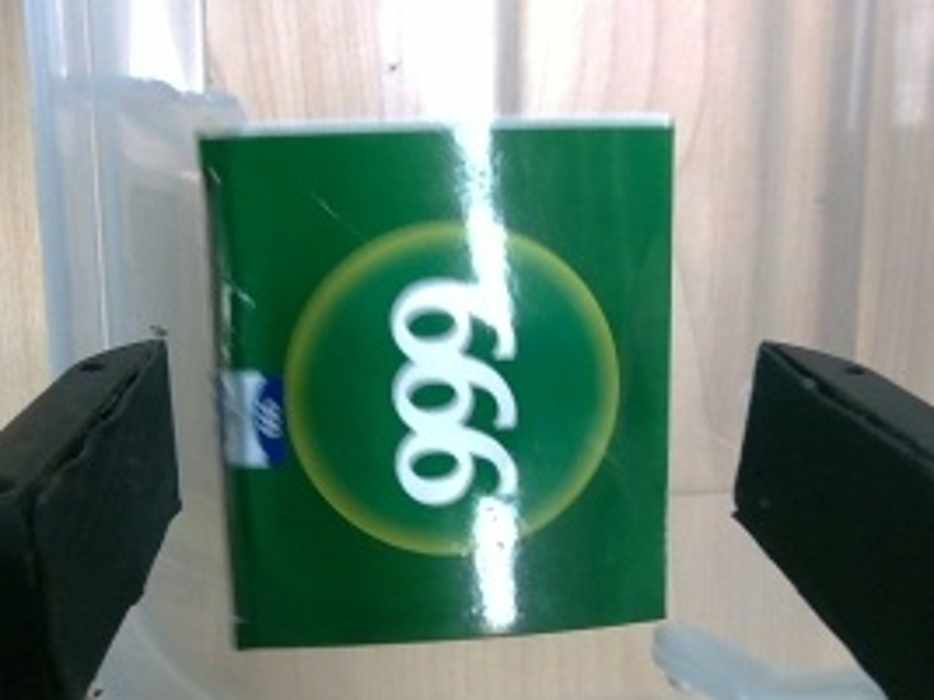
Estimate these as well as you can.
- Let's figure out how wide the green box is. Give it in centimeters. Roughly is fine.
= 7
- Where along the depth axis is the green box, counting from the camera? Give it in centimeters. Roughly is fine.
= 12
